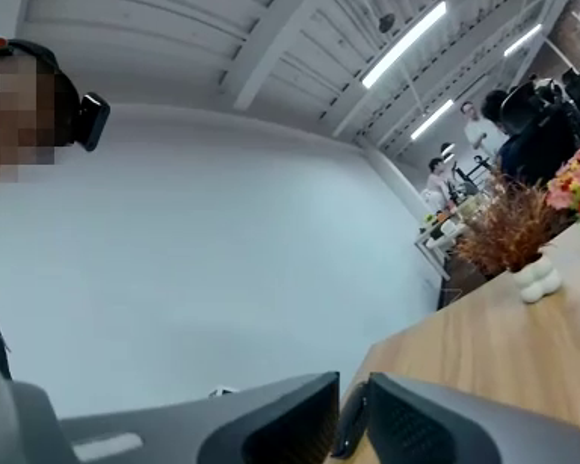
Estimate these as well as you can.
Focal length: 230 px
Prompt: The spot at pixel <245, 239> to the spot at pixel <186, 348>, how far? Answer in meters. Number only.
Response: 0.66

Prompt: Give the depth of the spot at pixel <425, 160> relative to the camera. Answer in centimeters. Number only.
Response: 483

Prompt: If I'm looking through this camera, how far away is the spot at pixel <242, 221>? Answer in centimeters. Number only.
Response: 139

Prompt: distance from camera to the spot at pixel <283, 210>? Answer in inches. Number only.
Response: 66

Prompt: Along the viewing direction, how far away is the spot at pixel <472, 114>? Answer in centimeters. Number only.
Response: 238

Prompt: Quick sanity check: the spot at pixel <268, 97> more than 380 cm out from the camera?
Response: no

